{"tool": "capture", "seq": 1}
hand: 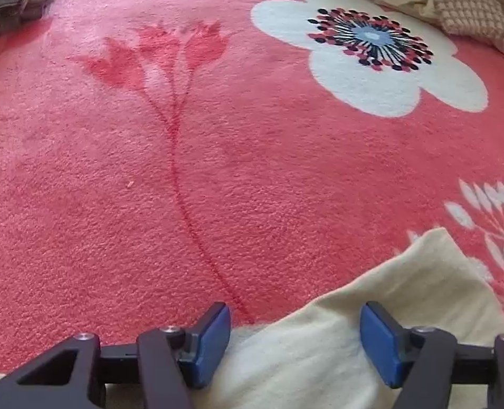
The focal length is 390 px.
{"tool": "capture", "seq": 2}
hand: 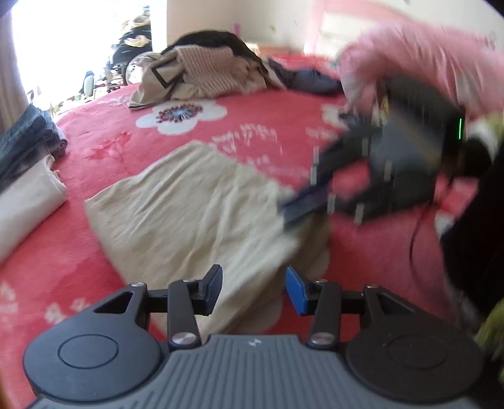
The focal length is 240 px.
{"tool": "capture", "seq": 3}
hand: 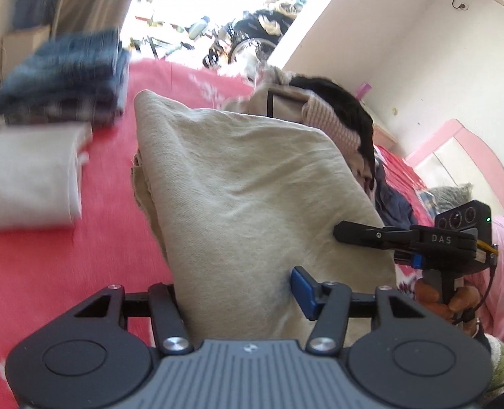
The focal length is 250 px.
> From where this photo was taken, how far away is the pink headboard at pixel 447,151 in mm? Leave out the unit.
1210
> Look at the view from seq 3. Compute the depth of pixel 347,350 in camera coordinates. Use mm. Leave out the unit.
58
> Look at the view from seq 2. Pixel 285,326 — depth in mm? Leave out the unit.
179
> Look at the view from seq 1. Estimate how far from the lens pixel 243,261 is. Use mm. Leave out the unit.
184
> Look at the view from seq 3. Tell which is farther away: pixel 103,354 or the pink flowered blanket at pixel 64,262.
pink flowered blanket at pixel 64,262
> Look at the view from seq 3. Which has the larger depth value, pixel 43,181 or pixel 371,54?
pixel 371,54
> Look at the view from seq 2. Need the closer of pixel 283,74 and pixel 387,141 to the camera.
pixel 387,141
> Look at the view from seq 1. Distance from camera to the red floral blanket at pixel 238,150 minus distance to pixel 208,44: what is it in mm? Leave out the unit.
-73
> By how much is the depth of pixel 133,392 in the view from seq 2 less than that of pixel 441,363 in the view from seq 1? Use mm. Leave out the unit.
44
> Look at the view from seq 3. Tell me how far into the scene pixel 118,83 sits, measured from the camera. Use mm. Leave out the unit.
390
